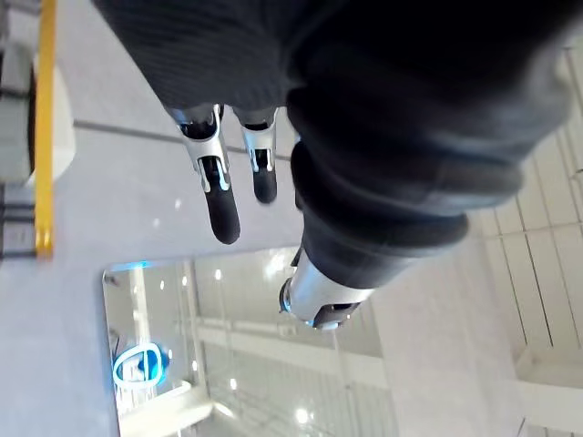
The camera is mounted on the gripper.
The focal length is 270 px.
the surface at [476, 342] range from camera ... 1033 mm
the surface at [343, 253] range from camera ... 86 mm
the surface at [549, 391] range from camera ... 1508 mm
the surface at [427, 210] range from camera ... 62 mm
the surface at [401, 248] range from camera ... 75 mm
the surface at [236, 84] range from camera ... 68 mm
